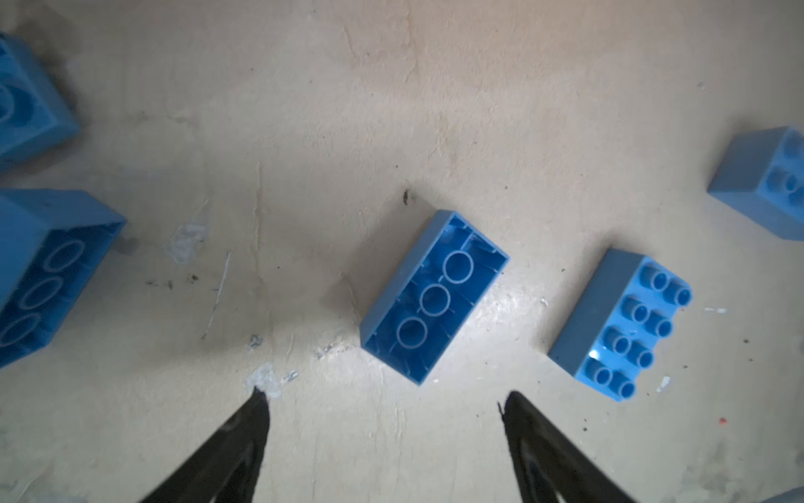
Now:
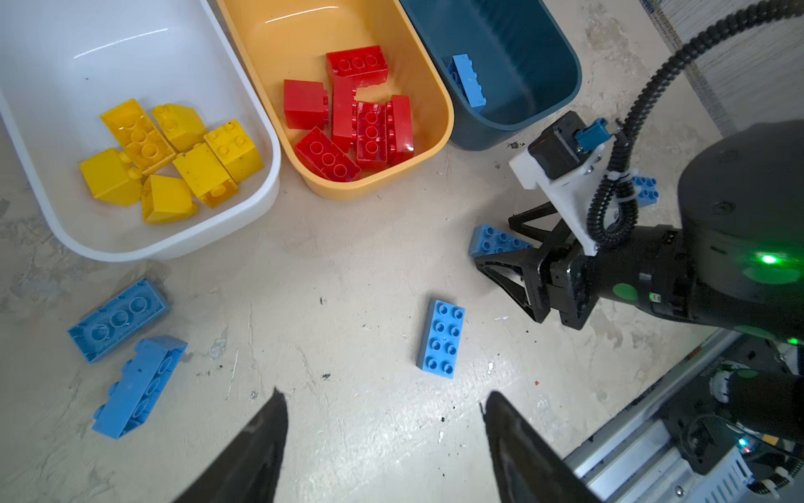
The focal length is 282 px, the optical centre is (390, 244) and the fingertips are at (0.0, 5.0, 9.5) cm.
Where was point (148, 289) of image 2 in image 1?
[15, 69]
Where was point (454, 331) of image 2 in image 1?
[662, 327]
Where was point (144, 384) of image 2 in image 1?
[10, 287]
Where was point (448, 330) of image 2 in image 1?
[650, 322]
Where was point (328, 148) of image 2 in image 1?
out of view
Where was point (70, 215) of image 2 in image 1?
out of view
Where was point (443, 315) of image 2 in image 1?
[649, 291]
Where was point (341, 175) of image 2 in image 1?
out of view
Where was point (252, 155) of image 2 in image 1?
out of view
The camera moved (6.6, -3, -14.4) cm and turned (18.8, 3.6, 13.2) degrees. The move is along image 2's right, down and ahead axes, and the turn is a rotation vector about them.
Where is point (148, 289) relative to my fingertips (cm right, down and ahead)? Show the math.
In image 1: (15, 69)
Lens distortion: small
With the camera's turn undone = (15, 69) rotated by (-18.8, -3.6, -13.2) degrees = (-19, 255)
Shift in x = -19 − 148 = -167 px
Pixels from centre = -19 − 390 = -409 px
Depth = (focal length × move right − pixels from centre × move ahead) ÷ shift = (282 × 6.6 − (-409) × (-14.4)) ÷ (-167) = (1861.2 − 5889.6) ÷ (-167) = -4028.4 ÷ (-167) = 24.1 cm
Right of the camera ≈ -20.7 cm
Down from the camera ≈ 3.6 cm
From the fingertips = (right, down, depth) − fingertips = (-20.7, 3.6, 24.1) − (0.0, 5.0, 9.5) = (-20.7, -1.4, 14.6) cm
Between the fingers? no
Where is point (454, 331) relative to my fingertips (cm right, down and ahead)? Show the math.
In image 1: (662, 327)
Lens distortion: small
With the camera's turn undone = (662, 327) rotated by (-18.8, -3.6, -13.2) degrees = (682, 360)
Shift in x = 682 − 454 = 228 px
Pixels from centre = 682 − 390 = 292 px
Depth = (focal length × move right − pixels from centre × move ahead) ÷ shift = (282 × 6.6 − 292 × (-14.4)) ÷ 228 = (1861.2 − (-4204.8)) ÷ 228 = 6066 ÷ 228 = 26.6 cm
Right of the camera ≈ 6.2 cm
Down from the camera ≈ 7.7 cm
From the fingertips = (right, down, depth) − fingertips = (6.2, 7.7, 26.6) − (0.0, 5.0, 9.5) = (6.2, 2.7, 17.1) cm
Between the fingers? no
